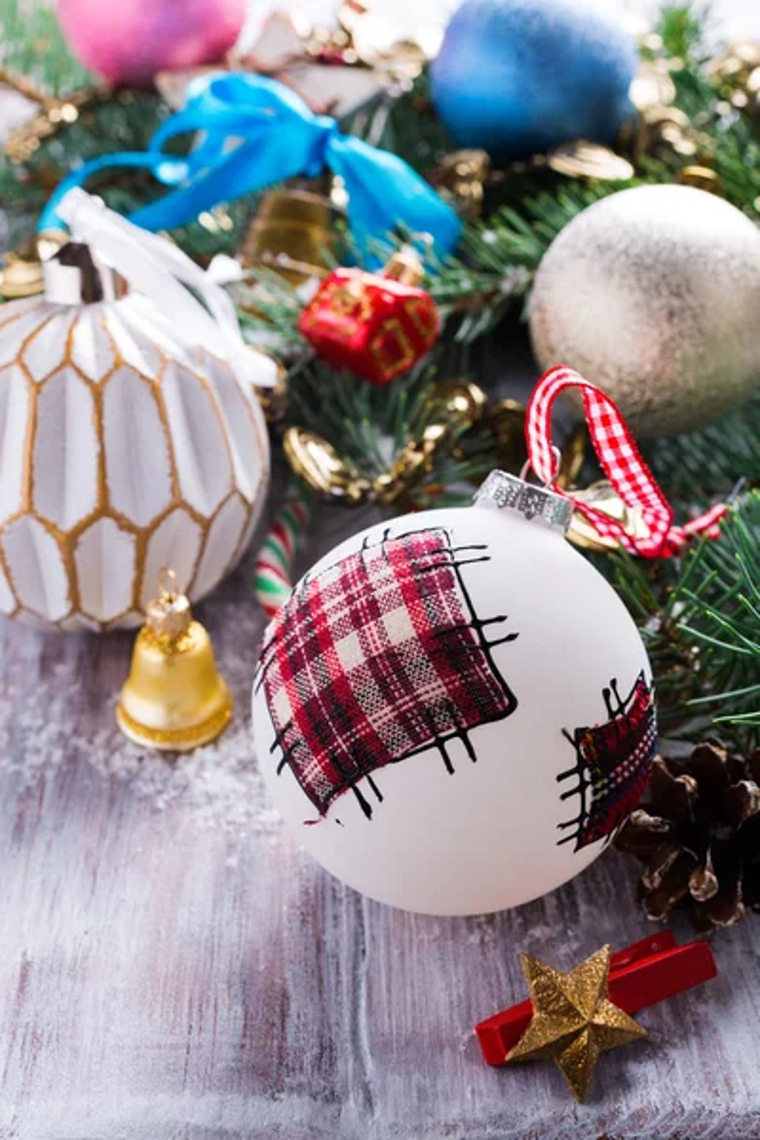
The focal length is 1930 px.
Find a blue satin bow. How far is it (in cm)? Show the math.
Location: (266, 156)
Edges: (73, 171), (449, 206)
Size in pixels = sqrt((449 - 73)^2 + (206 - 171)^2) = 378 px
Physical size ≈ 9.7 cm
Distance from the camera = focal length * physical size / size in pixels = 1930 * 9.7 / 378 = 49.5 cm
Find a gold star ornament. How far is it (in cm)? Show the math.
Location: (572, 1019)
Edges: (572, 969), (576, 1099)
Size in pixels = sqrt((576 - 572)^2 + (1099 - 969)^2) = 130 px
Physical size ≈ 2.5 cm
Distance from the camera = focal length * physical size / size in pixels = 1930 * 2.5 / 130 = 37.1 cm
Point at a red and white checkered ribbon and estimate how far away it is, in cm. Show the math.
Location: (614, 470)
Edges: (536, 384), (683, 546)
Size in pixels = sqrt((683 - 536)^2 + (546 - 384)^2) = 219 px
Physical size ≈ 4.3 cm
Distance from the camera = focal length * physical size / size in pixels = 1930 * 4.3 / 219 = 37.9 cm
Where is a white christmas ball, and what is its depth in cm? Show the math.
Location: (455, 713)
Edges: (455, 512), (455, 911)
Size in pixels = 911 - 512 = 399 px
Physical size ≈ 7.5 cm
Distance from the camera = focal length * physical size / size in pixels = 1930 * 7.5 / 399 = 36.3 cm
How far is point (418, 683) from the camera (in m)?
0.360
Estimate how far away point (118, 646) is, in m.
0.463
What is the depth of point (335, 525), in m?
0.495
